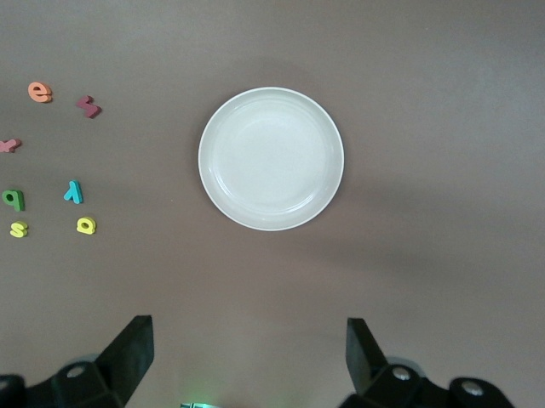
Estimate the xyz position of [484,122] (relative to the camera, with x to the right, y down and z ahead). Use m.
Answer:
(0.291, -0.115, 0.452)

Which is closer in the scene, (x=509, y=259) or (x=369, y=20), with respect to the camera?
(x=369, y=20)

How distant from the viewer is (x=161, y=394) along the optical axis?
2.044 feet

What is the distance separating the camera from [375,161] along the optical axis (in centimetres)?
47.2

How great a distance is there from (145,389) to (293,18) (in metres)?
0.680

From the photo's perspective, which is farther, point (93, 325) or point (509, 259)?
point (93, 325)

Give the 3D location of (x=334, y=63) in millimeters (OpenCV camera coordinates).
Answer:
(78, -187, 432)

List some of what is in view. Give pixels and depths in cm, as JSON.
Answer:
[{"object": "yellow loop-and-stem letter", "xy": [86, 224], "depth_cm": 51.3}, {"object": "beige plate", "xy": [271, 158], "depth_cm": 46.8}]

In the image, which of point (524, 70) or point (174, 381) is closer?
point (524, 70)

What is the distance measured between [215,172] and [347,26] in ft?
0.854

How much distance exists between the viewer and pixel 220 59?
43.3 cm

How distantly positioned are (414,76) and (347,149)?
0.128m

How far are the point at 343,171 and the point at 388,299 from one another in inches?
9.14

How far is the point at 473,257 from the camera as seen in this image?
1.689 ft

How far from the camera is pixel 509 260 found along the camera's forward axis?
1.689ft

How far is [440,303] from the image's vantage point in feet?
1.777

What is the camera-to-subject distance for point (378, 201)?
490 millimetres

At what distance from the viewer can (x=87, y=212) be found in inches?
19.95
